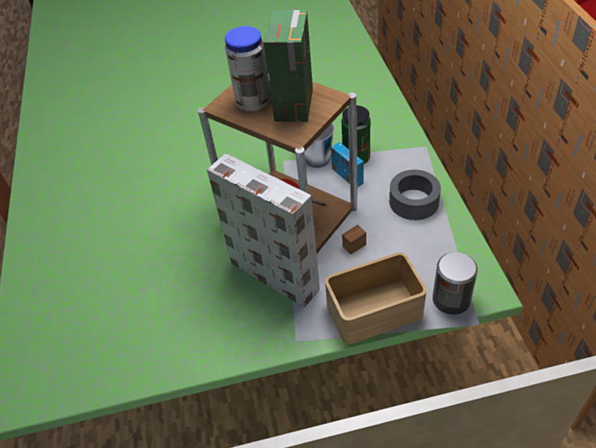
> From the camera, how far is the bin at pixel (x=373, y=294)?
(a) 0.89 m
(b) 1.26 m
(b) 1.26 m
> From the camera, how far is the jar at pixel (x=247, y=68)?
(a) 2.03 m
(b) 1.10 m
(b) 1.10 m
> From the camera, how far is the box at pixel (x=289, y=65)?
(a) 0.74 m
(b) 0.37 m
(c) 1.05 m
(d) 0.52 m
(c) 1.05 m
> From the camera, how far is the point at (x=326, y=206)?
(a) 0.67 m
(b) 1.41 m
(b) 1.41 m
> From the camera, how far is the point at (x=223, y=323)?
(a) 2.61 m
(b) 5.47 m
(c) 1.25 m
(c) 1.25 m
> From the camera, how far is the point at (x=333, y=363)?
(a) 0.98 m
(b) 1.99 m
(b) 1.99 m
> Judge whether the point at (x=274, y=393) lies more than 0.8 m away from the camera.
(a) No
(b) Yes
(b) Yes
